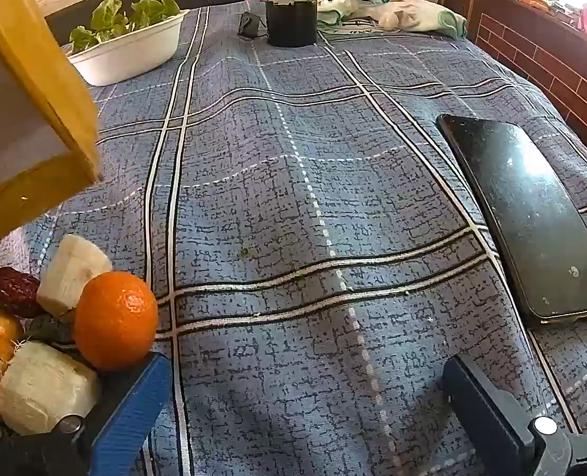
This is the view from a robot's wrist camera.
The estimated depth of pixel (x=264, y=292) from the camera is 12.7 cm.
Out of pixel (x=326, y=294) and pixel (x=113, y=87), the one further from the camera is pixel (x=113, y=87).
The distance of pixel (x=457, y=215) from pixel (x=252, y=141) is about 12.3 cm.
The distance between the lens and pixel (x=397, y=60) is 27.3 cm.
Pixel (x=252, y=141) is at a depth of 18.8 cm.
